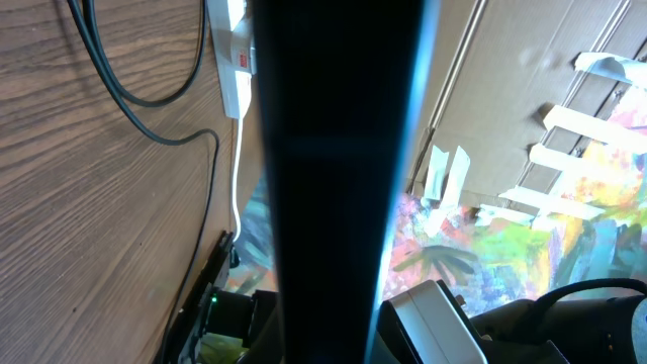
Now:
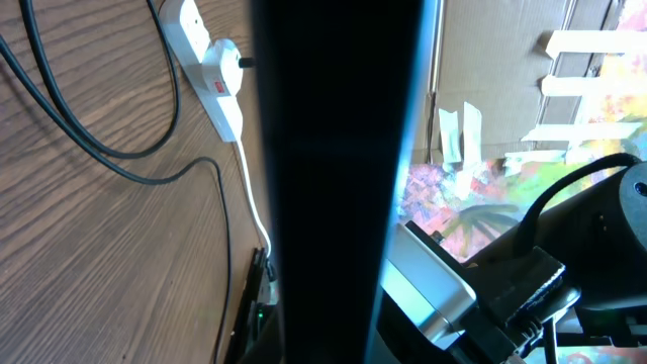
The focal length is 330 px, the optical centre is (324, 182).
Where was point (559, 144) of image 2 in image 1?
[530, 209]
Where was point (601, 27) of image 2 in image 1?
[595, 114]
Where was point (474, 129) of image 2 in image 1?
[460, 174]
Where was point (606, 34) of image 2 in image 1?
[597, 122]
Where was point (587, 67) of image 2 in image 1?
[574, 146]
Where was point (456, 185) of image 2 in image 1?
[428, 221]
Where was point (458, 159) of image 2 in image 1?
[437, 197]
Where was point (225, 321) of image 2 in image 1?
[180, 297]
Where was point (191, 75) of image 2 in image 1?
[218, 40]
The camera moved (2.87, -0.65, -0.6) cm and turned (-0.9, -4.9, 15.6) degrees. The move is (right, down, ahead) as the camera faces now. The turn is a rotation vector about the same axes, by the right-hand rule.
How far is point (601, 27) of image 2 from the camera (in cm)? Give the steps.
Same point in image 1: (595, 114)
Lens distortion: small
Corrected for the turn = (595, 114) rotated by (0.9, 4.9, -15.6) degrees = (615, 23)
Shift in x = 615 - 601 = 14 px
Pixels from centre = 615 - 324 = 291 px
Depth = (focal length * move right - pixels from centre * move ahead) / shift = (330 * 2.87 - 291 * (-0.6)) / 14 = (947.1 - (-174.6)) / 14 = 1121.7 / 14 = 80.1 cm
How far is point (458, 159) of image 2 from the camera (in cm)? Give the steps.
Same point in image 1: (437, 197)
Lens distortion: small
Corrected for the turn = (437, 197) rotated by (0.9, 4.9, -15.6) degrees = (468, 156)
Shift in x = 468 - 458 = 10 px
Pixels from centre = 468 - 324 = 144 px
Depth = (focal length * move right - pixels from centre * move ahead) / shift = (330 * 2.87 - 144 * (-0.6)) / 10 = (947.1 - (-86.4)) / 10 = 1033.5 / 10 = 103.3 cm
